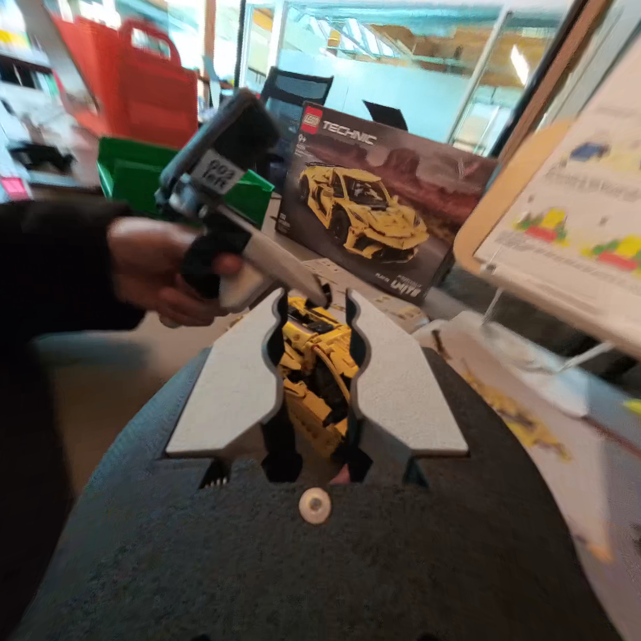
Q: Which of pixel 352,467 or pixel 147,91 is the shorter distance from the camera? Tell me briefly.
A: Looks like pixel 352,467.
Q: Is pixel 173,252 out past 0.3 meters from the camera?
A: no
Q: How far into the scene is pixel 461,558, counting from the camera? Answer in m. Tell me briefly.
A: About 0.043 meters from the camera.
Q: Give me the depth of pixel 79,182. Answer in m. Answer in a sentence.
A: I'd say 0.525 meters.
